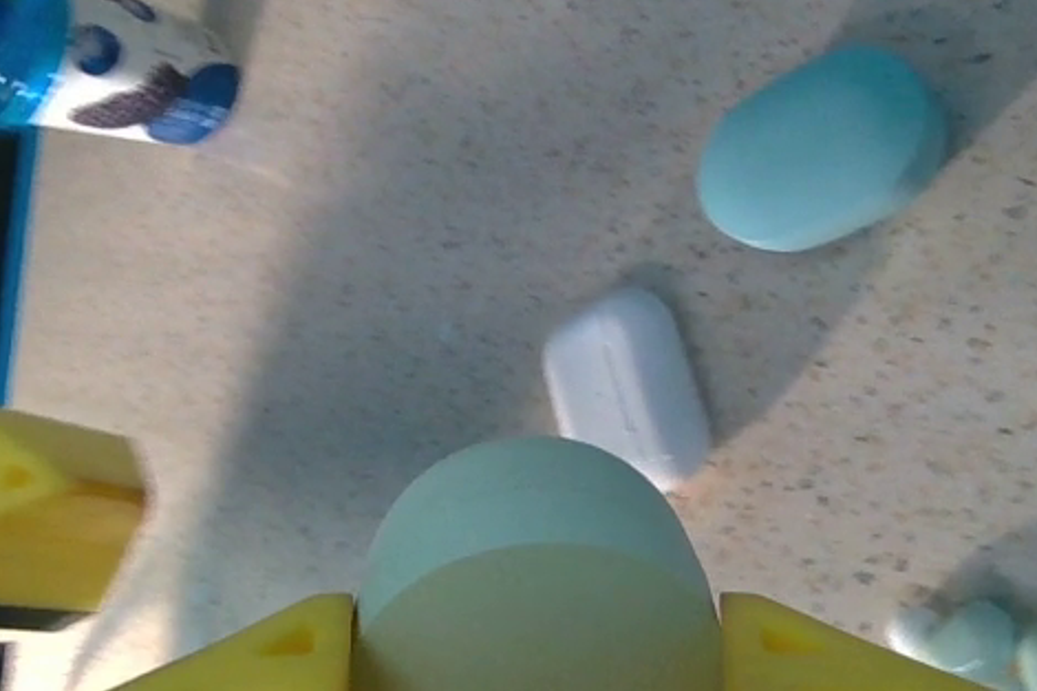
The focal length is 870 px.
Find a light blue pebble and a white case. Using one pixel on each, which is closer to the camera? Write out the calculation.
Light blue pebble: pixel (824, 142), depth ≈ 20.4 cm
White case: pixel (629, 387), depth ≈ 24.0 cm
Depths: 20.4 < 24.0
Closer: light blue pebble
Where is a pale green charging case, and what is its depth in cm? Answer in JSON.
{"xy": [539, 619], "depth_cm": 7.9}
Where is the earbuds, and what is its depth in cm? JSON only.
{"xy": [1000, 647], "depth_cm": 18.3}
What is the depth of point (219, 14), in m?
0.465
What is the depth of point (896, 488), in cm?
21.1
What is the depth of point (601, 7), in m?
0.288
